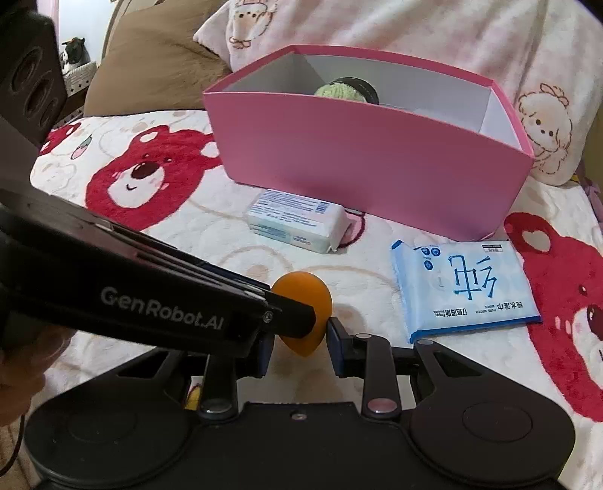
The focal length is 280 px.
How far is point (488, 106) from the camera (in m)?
0.252
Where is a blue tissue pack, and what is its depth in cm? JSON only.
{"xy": [474, 285], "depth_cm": 17.7}
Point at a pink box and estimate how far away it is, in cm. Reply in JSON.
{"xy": [440, 159], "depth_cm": 17.3}
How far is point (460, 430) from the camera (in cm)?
4.3
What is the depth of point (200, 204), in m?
0.274
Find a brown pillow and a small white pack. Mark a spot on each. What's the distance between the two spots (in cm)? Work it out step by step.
Brown pillow: pixel (153, 67), depth: about 41.9 cm
Small white pack: pixel (315, 225), depth: about 21.9 cm
Offset across the image: about 48.7 cm
Depth offset = 41.9 - 21.9 = 20.0 cm
Distance = sqrt(offset across the image^2 + depth offset^2) = sqrt(48.7^2 + 20.0^2) = 52.6 cm
